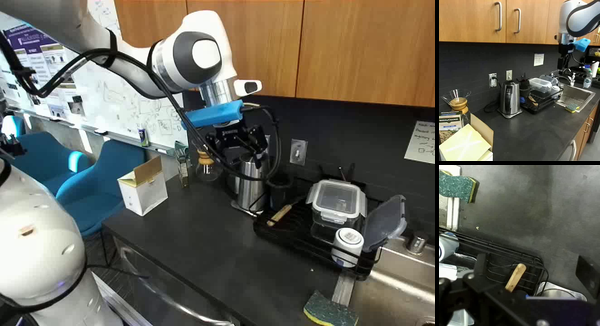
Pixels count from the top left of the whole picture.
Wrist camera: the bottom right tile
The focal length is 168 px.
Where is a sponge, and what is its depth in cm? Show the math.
Position in the image: (455, 186)
Endpoints: (454, 197), (460, 175)
Span in the image = sqrt((460 - 454)**2 + (197 - 175)**2) = 23 px
Real span ~ 6.7 cm
Depth = focal length * real span / span in the image = 168 * 6.7 / 23 = 48.9 cm
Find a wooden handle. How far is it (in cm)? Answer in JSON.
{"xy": [516, 277], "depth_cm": 50.4}
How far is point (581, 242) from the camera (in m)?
0.497
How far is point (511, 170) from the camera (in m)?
0.480
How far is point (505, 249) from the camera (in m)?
0.515
